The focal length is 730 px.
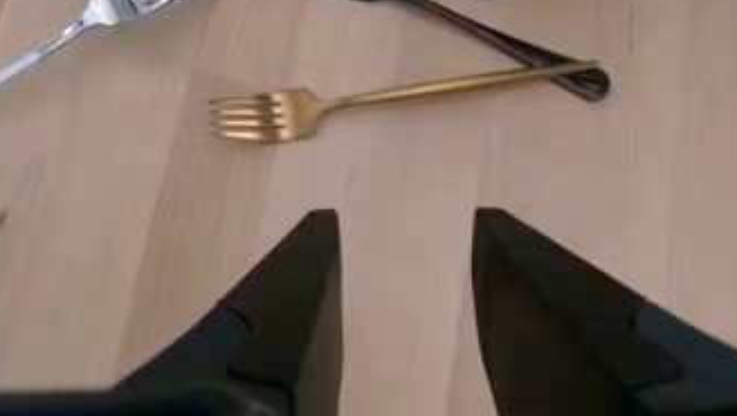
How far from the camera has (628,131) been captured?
0.356 metres

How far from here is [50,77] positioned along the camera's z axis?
327mm

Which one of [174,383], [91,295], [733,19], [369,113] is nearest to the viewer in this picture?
[174,383]

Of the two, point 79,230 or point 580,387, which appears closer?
point 580,387

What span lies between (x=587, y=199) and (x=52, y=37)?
263 mm

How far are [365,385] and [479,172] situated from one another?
109 millimetres

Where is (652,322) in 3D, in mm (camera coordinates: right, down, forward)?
(28, 11, 73)

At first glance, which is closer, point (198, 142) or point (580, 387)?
point (580, 387)

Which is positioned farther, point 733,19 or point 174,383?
point 733,19

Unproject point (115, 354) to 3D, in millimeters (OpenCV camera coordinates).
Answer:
(-108, 62, 311)

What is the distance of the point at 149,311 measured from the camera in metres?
0.315

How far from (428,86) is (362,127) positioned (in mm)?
37

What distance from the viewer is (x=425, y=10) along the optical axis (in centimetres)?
35.3

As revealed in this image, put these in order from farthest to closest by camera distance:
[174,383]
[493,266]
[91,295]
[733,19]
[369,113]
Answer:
1. [733,19]
2. [369,113]
3. [91,295]
4. [493,266]
5. [174,383]

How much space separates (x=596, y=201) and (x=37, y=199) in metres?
0.256

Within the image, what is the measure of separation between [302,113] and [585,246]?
0.144 meters

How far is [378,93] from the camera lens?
1.122 feet

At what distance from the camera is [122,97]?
329 mm

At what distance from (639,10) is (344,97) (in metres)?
0.159

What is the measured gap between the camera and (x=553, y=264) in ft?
0.286

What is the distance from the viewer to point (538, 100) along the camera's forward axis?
0.353m

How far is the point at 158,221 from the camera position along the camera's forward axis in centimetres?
32.2

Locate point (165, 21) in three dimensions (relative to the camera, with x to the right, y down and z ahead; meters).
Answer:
(-0.098, -0.089, 0.338)
